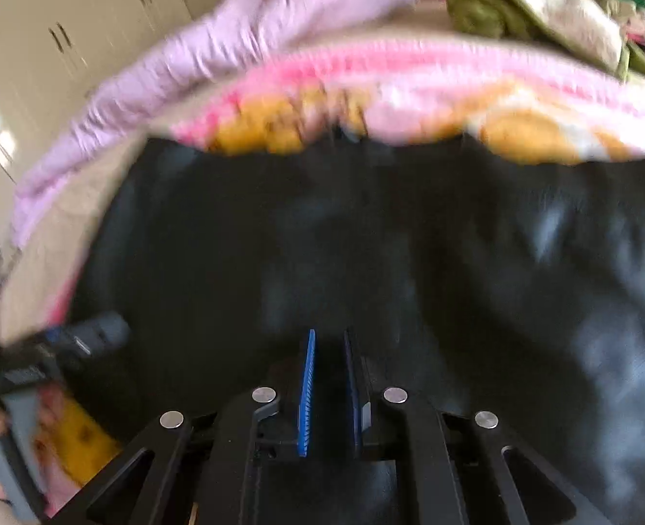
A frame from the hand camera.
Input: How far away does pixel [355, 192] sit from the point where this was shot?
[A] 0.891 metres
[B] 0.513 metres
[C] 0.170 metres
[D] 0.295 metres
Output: [C] 0.170 metres
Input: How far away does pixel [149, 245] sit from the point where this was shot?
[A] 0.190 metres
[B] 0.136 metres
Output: [A] 0.190 metres
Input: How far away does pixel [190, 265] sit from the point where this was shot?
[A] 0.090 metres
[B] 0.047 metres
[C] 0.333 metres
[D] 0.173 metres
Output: [D] 0.173 metres
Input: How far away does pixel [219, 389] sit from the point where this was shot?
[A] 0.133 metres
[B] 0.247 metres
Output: [A] 0.133 metres
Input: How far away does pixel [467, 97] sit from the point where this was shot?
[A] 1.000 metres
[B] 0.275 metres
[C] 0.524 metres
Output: [B] 0.275 metres
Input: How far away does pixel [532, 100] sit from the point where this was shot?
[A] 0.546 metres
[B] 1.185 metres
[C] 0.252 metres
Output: [C] 0.252 metres
